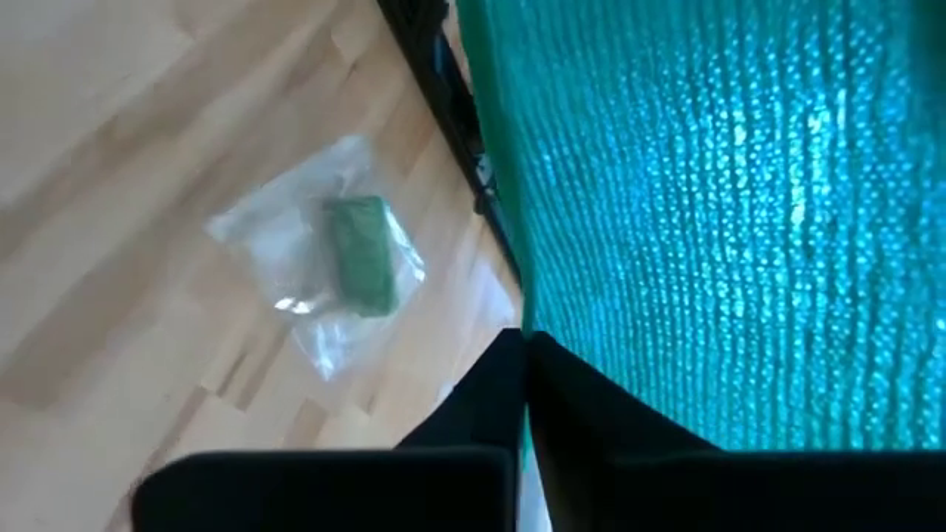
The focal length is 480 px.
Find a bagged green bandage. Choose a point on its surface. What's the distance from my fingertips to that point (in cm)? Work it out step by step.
Where the fingertips would meet: pixel (528, 348), depth: about 10.9 cm
Bagged green bandage: pixel (356, 215), depth: about 39.3 cm
Ahead = object depth - fingertip depth = 39.3 - 10.9 = 28.4 cm
Right of the fingertips: about -11.3 cm
Down from the fingertips: about -6.1 cm
Distance = sqrt(ahead^2 + right^2 + down^2) = sqrt(28.4^2 + (-11.3)^2 + (-6.1)^2) = 31.2 cm
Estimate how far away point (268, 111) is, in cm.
35.2
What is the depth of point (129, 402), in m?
0.261
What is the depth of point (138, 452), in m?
0.264
